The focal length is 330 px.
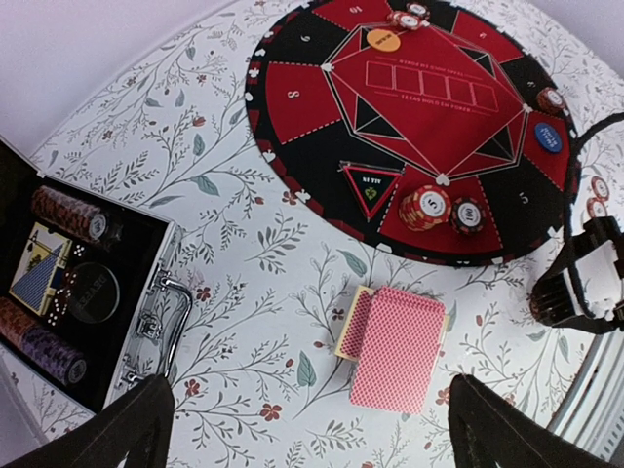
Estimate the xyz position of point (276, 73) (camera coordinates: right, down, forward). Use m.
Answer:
(-0.041, -0.196, 0.387)

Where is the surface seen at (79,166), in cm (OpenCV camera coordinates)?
(-28.9, -8.0, 34.6)

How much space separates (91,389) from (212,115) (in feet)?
1.069

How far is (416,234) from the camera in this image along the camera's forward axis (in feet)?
1.046

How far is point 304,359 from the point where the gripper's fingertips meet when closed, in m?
0.199

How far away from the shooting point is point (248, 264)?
12.20 inches

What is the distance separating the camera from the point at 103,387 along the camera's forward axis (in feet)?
0.772

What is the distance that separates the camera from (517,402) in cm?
26.4

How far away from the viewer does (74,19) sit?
28.7 centimetres

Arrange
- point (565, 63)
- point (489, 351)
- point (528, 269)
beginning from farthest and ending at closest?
1. point (565, 63)
2. point (528, 269)
3. point (489, 351)

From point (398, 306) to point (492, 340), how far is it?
0.122m

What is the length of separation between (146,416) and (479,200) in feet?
1.172

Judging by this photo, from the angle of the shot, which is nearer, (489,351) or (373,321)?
(373,321)

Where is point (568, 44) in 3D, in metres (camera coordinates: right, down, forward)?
(0.528, -0.376, 0.459)

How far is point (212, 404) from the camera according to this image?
266mm

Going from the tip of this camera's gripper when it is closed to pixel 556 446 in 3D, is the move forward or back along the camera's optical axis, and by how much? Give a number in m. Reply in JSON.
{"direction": "back", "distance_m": 0.046}

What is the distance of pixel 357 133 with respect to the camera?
0.357 metres

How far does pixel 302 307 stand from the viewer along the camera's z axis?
0.297 metres

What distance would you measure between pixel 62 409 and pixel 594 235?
1.778 ft

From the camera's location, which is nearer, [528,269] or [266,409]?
[266,409]

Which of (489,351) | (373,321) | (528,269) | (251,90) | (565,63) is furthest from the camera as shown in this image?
(565,63)

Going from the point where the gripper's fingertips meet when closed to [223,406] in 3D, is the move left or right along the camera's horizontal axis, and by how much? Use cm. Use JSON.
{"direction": "left", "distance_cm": 7.8}

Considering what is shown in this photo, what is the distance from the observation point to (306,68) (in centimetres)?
39.0

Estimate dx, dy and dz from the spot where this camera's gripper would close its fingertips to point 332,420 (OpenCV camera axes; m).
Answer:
(0.021, 0.119, 0.170)

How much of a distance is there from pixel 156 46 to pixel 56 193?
27.2 centimetres

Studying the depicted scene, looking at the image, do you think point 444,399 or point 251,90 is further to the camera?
point 251,90

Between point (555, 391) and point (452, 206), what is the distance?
0.241 metres
